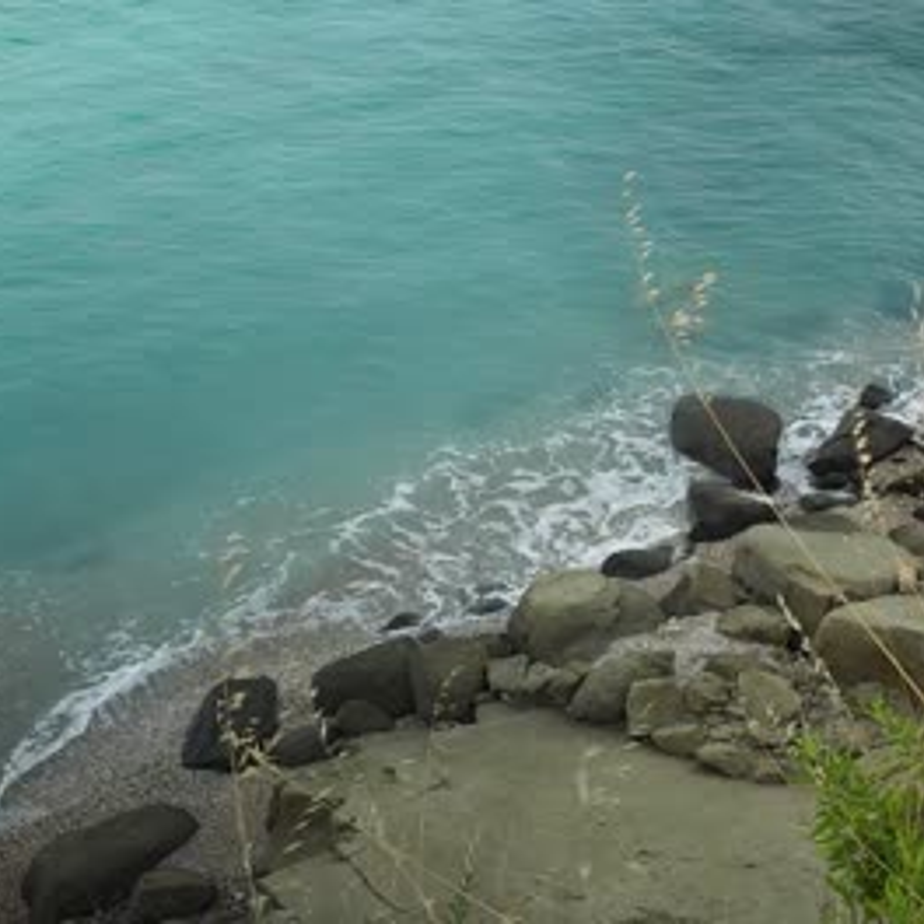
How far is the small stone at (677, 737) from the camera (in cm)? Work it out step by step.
Edges: (647, 738), (706, 738)
True span ≈ 30.5 cm
Span in pixels = 706 − 647 = 59 px
Focal length ≈ 1520 px
Depth = focal length × true span ÷ span in pixels = 1520 × 30.5 ÷ 59 = 785.8 cm
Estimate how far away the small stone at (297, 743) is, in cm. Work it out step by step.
Edges: (268, 746), (328, 746)
True span ≈ 34.6 cm
Span in pixels = 328 − 268 = 60 px
Depth = focal length × true span ÷ span in pixels = 1520 × 34.6 ÷ 60 = 876.5 cm
